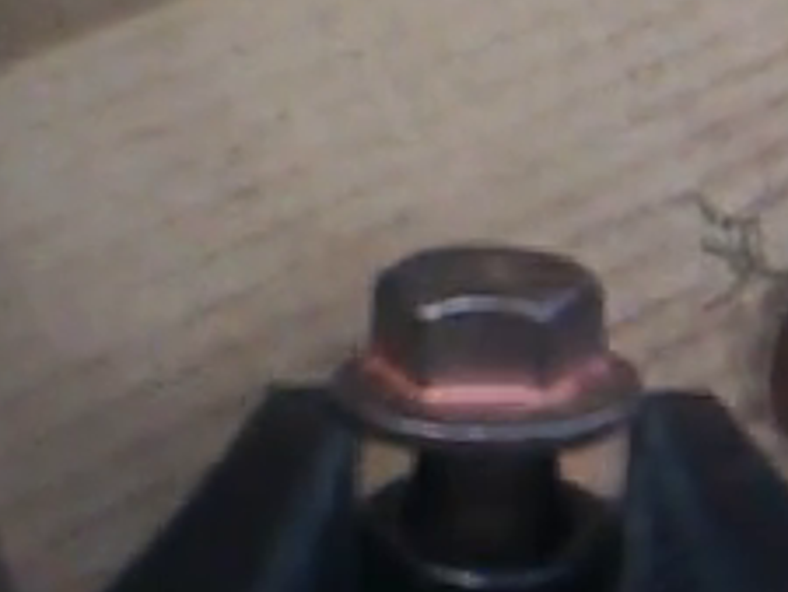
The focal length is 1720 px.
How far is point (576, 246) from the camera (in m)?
0.17
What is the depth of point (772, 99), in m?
0.18
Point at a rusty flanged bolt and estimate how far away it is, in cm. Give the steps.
Position in the image: (488, 334)
Endpoints: (370, 344), (611, 350)
Size in pixels = sqrt((611 - 370)**2 + (350 - 344)**2) = 241 px
Actual size ~ 1.6 cm
Depth = focal length * actual size / size in pixels = 1720 * 1.6 / 241 = 11.4 cm
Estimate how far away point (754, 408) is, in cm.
16.6
